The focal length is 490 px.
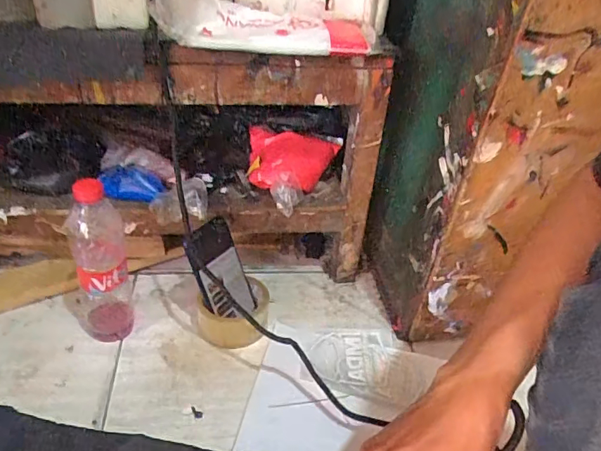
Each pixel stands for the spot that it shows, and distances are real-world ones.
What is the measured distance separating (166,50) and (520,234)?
1.504 ft

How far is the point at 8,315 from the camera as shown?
26.45 inches

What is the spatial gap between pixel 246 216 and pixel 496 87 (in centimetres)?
36.1

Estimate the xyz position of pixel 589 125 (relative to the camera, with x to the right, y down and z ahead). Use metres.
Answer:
(0.300, -0.104, 0.513)

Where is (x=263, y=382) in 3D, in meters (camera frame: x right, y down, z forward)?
(-0.046, 0.195, 0.614)

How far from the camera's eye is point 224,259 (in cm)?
66.4

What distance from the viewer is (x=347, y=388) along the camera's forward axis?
622 mm

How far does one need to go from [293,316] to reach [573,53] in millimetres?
466

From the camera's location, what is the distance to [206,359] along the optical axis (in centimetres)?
65.3

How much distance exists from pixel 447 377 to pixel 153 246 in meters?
0.51

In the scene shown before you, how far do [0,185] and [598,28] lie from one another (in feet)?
2.28

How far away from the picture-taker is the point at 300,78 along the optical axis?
57.6 centimetres

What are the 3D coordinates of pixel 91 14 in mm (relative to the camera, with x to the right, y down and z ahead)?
(-230, -232, 544)

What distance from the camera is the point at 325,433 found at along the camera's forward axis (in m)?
0.58

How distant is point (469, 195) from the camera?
54.2 centimetres

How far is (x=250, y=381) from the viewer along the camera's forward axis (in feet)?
2.07

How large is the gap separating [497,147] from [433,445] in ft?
1.03

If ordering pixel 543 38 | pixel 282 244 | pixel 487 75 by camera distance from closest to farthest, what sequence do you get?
pixel 543 38, pixel 487 75, pixel 282 244

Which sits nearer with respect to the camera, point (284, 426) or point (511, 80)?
point (511, 80)

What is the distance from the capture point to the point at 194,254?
647mm

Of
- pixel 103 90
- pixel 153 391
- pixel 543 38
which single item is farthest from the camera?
pixel 153 391

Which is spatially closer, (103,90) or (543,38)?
(543,38)
